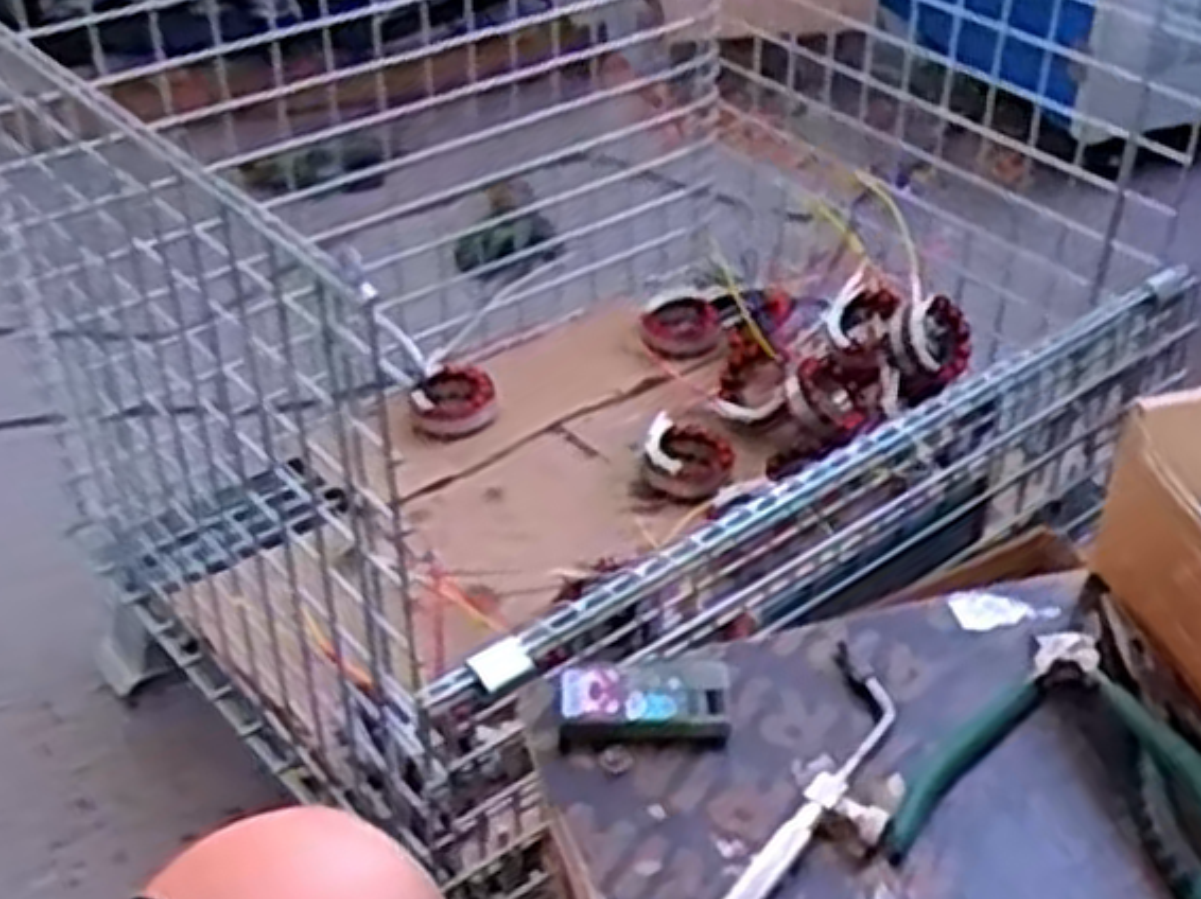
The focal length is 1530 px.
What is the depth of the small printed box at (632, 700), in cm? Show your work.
Endpoints: (555, 705), (728, 699)
Actual size ≈ 6.9 cm
Apparent size = √((728 − 555)² + (705 − 699)²) = 173 px
Depth = focal length × actual size / apparent size = 1530 × 6.9 / 173 = 61.0 cm
